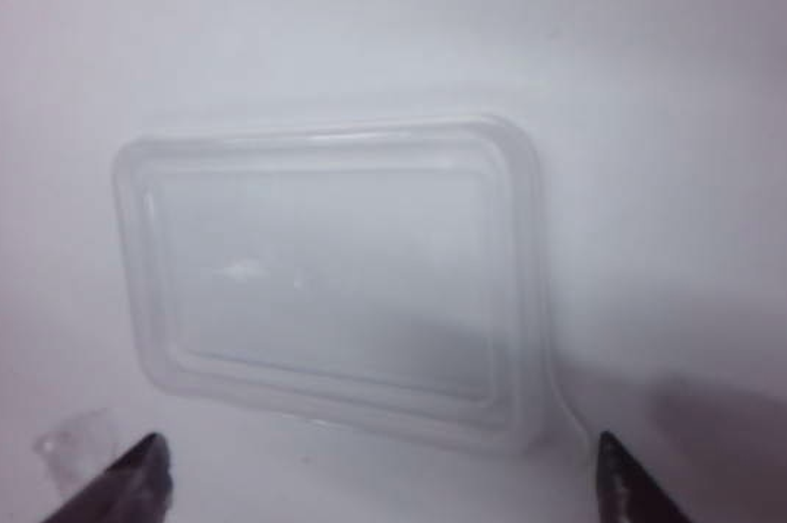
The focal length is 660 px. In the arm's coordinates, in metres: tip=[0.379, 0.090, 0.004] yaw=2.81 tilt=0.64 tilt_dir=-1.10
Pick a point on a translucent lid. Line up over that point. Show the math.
Translucent lid: at (341, 273)
Where the gripper would land: (519, 334)
Gap right in the picture ≈ -0.046 m
Gap up in the picture ≈ 0.007 m
Picture right, in the arm's axes = (cos(yaw), sin(yaw)) = (cos(2.81), sin(2.81)) = (-0.946, 0.326)
Picture up, in the arm's axes = (-sin(yaw), cos(yaw)) = (-0.326, -0.946)
Move = gap right × picture right + gap up × picture up = -0.046 × (-0.946, 0.326) + 0.007 × (-0.326, -0.946) = (0.041, -0.022) m
Goal = tip + move = (0.379, 0.090) + (0.041, -0.022) = (0.420, 0.068) m
Length of the move = √(0.041² + (-0.022)²) = 0.047 m
Lined up to begin with (within 0.02 m)? 0.047 ≥ 0.02, so no
